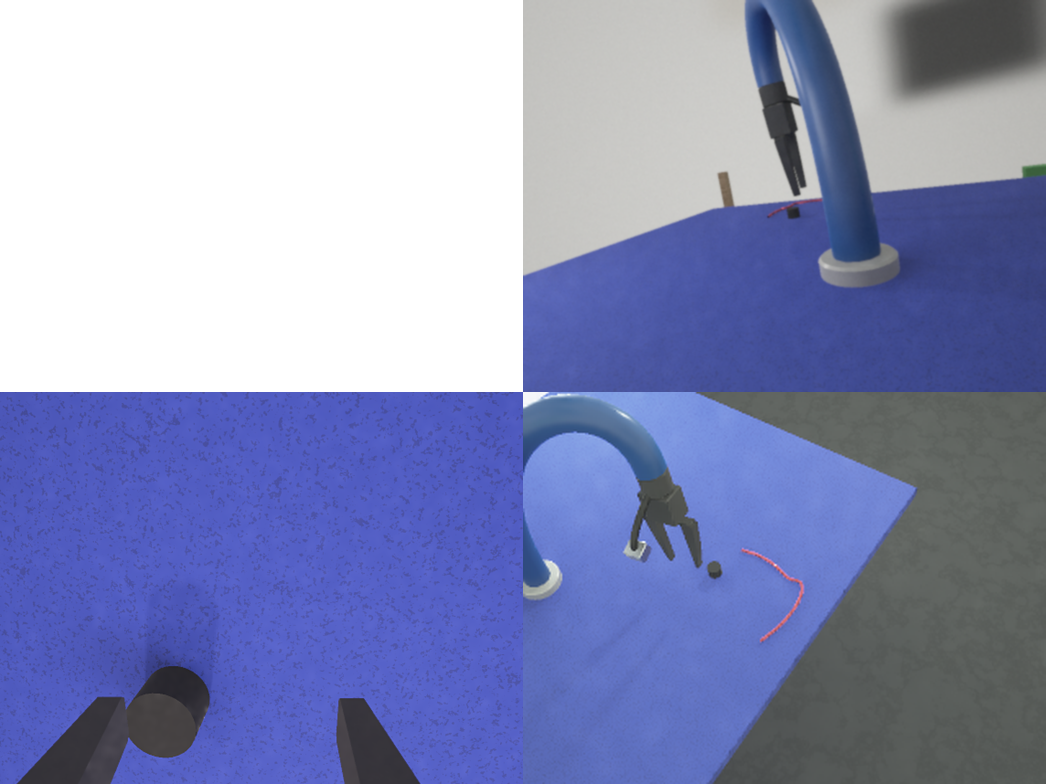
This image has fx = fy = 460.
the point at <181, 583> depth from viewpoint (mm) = 187
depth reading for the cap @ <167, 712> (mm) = 181
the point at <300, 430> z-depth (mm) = 162
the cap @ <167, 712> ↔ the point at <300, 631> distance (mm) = 61
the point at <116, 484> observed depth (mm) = 178
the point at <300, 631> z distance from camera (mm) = 187
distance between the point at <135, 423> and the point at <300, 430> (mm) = 61
